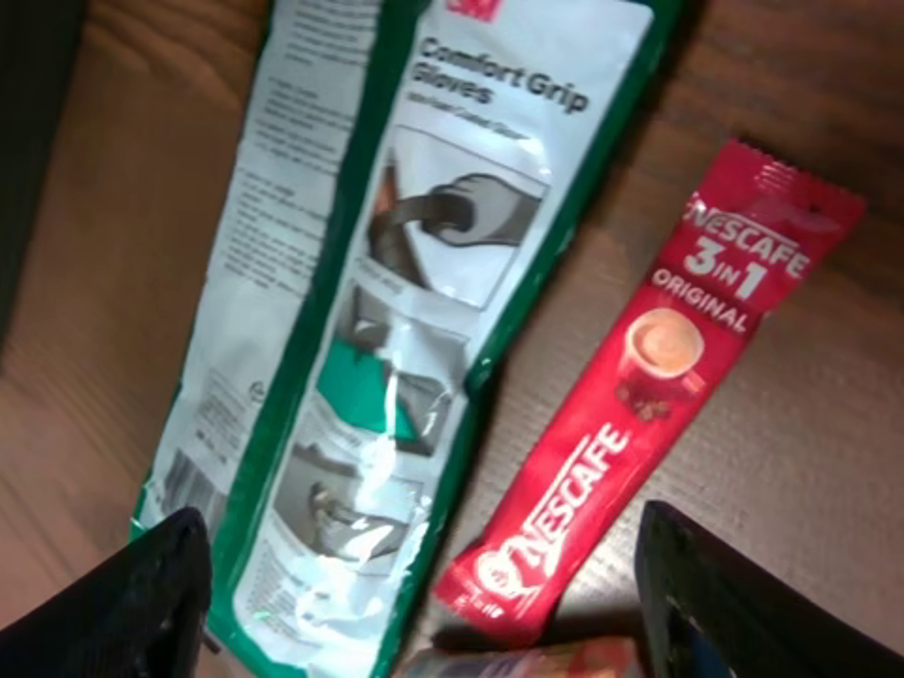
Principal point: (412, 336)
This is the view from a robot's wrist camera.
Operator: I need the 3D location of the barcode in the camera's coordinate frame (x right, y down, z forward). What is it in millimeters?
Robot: -90, 62, 245
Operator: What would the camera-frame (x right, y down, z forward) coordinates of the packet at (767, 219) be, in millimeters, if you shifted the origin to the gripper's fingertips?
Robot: 84, -63, 49
